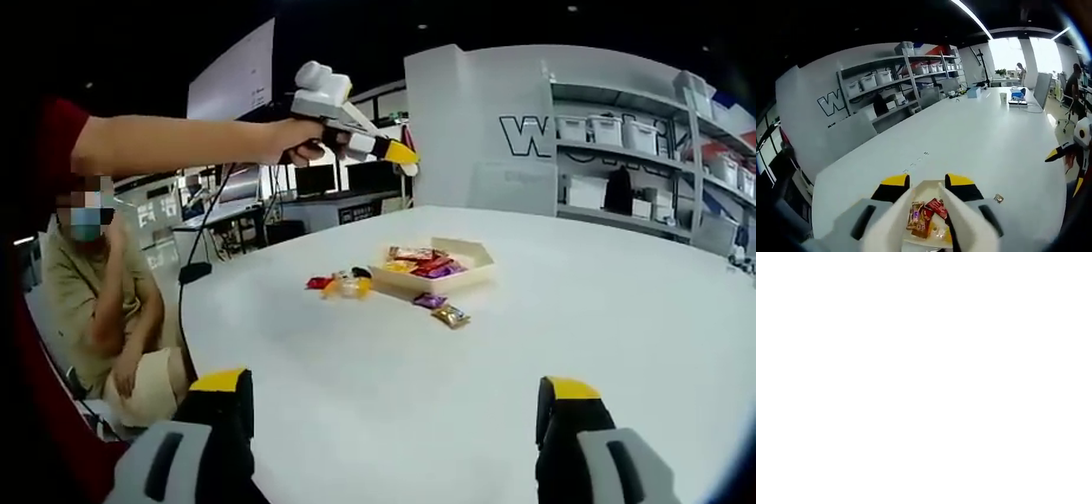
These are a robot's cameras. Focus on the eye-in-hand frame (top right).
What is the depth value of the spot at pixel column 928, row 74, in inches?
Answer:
103.2 inches
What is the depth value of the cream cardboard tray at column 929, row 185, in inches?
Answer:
11.8 inches
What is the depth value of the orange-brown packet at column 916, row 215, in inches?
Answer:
8.0 inches
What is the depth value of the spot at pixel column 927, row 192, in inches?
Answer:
11.3 inches
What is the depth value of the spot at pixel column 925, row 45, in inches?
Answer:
127.0 inches
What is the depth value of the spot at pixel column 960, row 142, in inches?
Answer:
19.4 inches
